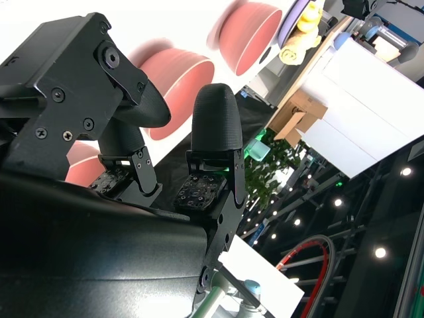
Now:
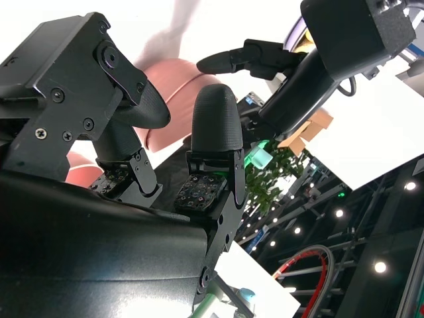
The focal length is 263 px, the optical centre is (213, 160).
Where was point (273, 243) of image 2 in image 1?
[274, 236]
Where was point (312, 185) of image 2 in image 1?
[309, 176]
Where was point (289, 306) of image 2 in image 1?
[293, 295]
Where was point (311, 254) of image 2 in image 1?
[312, 244]
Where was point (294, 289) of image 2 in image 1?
[297, 279]
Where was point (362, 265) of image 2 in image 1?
[362, 252]
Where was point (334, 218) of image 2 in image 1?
[333, 207]
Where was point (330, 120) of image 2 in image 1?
[325, 110]
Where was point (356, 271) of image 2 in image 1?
[357, 258]
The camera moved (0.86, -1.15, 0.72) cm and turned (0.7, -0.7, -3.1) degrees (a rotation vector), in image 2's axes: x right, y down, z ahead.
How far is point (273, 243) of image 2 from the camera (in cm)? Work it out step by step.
Match in image 1: (274, 236)
Lens distortion: small
With the camera's turn undone = (274, 236) rotated by (-0.7, 0.7, 3.1) degrees = (273, 243)
Disparity in x = 273 - 273 = 0 px, too small to triangulate
Depth by eye: about 521.1 cm
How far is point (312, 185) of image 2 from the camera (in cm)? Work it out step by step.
Match in image 1: (309, 176)
Lens distortion: small
With the camera's turn undone = (309, 176) rotated by (-0.7, 0.7, 3.1) degrees = (312, 185)
Disparity in x = 312 - 312 = 0 px, too small to triangulate
Depth by eye: about 493.0 cm
